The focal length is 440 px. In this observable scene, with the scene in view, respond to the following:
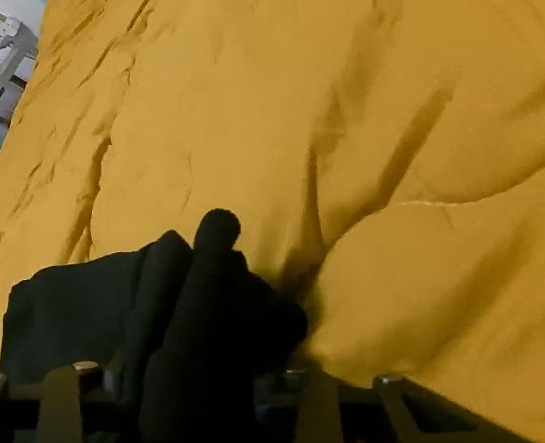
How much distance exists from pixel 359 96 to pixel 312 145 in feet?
0.084

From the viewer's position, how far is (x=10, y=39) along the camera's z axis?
1639mm

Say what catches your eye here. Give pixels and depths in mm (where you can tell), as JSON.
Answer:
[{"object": "yellow quilt", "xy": [401, 84], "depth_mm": 139}, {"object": "cloth", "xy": [90, 314]}]

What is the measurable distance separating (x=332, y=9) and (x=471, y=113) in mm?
110

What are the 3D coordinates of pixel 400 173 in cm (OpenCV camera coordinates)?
(4.0, -1.5, 13.1)

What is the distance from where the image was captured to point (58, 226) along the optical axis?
0.383 m

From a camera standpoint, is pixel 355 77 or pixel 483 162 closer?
pixel 483 162

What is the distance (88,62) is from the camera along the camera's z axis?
0.878m

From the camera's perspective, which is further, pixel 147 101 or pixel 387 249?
pixel 147 101

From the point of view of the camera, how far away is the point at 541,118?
98 millimetres

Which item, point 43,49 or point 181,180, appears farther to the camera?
point 43,49

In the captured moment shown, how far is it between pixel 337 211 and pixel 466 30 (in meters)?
0.077

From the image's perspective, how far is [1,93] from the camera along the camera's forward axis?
1.638 metres

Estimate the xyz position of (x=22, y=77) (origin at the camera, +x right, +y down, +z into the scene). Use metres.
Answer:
(-1.111, -0.687, 1.706)

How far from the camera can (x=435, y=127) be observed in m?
0.124

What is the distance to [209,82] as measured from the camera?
0.272 meters

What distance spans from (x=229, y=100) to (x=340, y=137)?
4.06 inches

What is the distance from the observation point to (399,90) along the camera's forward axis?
0.139 m
